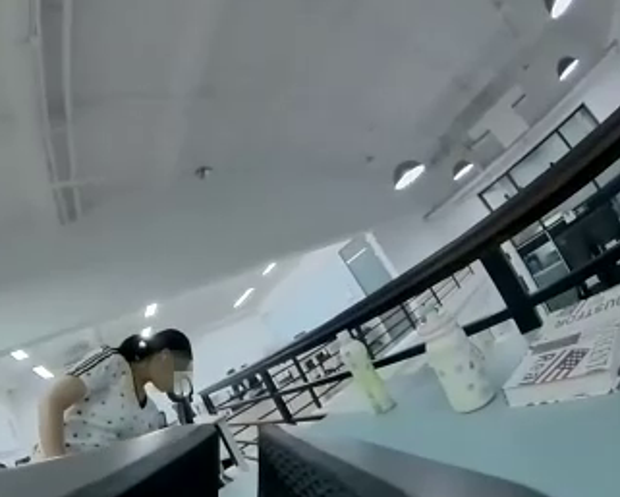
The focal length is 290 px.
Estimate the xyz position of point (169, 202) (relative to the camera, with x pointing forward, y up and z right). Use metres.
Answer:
(3.544, 0.650, -1.825)

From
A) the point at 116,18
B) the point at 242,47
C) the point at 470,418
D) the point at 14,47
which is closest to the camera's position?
the point at 470,418

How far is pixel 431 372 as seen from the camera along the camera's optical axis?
2.505 ft

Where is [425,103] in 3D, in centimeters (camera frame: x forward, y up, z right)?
(506.8, 254.9, 212.3)

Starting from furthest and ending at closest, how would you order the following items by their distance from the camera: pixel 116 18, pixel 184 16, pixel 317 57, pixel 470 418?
pixel 317 57 → pixel 184 16 → pixel 116 18 → pixel 470 418

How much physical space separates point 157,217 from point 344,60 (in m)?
3.093

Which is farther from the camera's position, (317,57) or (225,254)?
(225,254)

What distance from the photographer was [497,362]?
0.590 metres

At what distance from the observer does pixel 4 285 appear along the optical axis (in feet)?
6.575

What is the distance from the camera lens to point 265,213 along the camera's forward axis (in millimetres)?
4424

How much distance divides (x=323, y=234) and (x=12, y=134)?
4.421 meters

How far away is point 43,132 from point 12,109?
1.084 ft

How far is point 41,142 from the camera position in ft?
6.041

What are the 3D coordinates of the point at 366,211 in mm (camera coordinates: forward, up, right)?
(5883, 717, 1102)

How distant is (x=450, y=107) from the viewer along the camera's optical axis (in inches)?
216.53

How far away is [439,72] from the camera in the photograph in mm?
4508

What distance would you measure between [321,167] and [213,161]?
81.06 inches

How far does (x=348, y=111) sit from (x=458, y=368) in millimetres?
4475

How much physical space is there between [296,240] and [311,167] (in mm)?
1360

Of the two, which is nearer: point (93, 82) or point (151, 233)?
point (93, 82)

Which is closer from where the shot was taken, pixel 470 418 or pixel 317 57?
pixel 470 418

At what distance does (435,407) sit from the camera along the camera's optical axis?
553 mm

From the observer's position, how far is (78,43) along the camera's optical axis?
159.2cm
